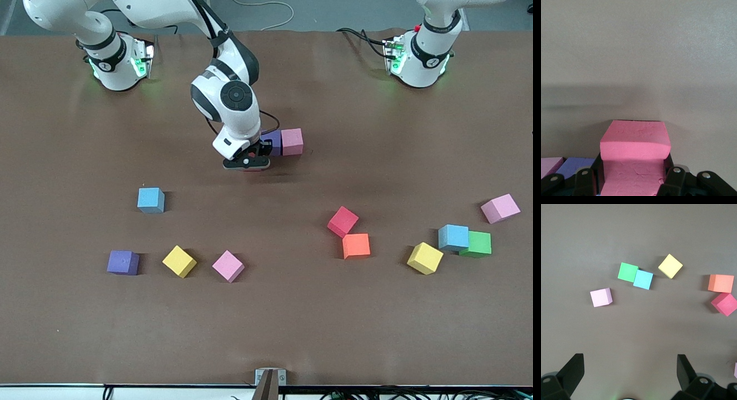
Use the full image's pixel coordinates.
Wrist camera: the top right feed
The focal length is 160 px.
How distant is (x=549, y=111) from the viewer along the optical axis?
196mm

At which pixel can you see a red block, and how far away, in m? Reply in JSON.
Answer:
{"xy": [635, 140], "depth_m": 0.130}

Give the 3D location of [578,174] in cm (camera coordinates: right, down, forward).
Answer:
(-4.3, 5.4, 11.3)

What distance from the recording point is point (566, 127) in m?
0.199

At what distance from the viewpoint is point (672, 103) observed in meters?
0.185

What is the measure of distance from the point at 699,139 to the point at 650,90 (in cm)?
8.7

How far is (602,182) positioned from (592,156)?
0.265 ft

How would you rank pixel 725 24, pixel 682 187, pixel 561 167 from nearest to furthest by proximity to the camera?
pixel 682 187 → pixel 725 24 → pixel 561 167

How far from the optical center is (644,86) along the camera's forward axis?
0.183m

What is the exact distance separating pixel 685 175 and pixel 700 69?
4.55 inches

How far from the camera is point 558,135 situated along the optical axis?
20.3 cm

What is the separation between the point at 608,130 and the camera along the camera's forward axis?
15.5cm

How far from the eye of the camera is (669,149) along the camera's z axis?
129 millimetres

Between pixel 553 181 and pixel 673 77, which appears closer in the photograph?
pixel 553 181

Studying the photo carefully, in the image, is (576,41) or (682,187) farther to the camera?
(576,41)

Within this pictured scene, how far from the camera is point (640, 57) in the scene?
177 millimetres

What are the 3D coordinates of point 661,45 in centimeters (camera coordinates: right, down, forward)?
(2.5, -5.7, 17.3)

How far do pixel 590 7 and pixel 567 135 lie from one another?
0.152 m
